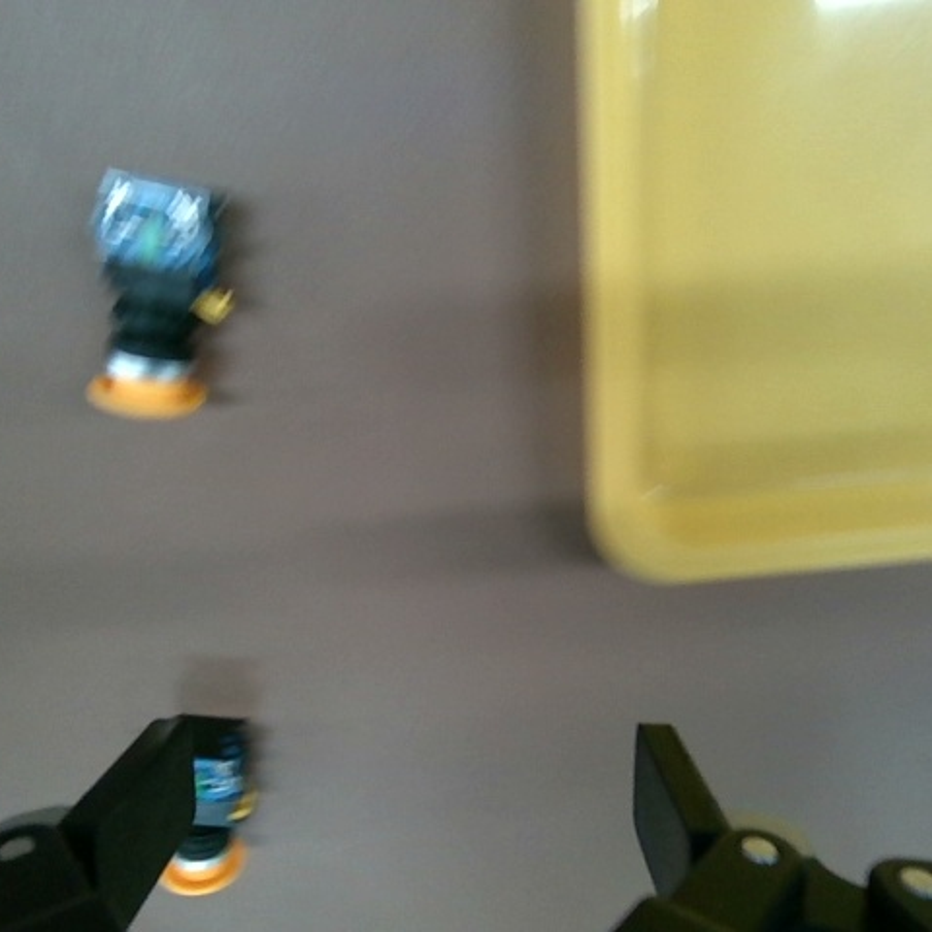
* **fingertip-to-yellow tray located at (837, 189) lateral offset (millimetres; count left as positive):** -146
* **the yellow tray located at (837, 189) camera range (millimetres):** 274
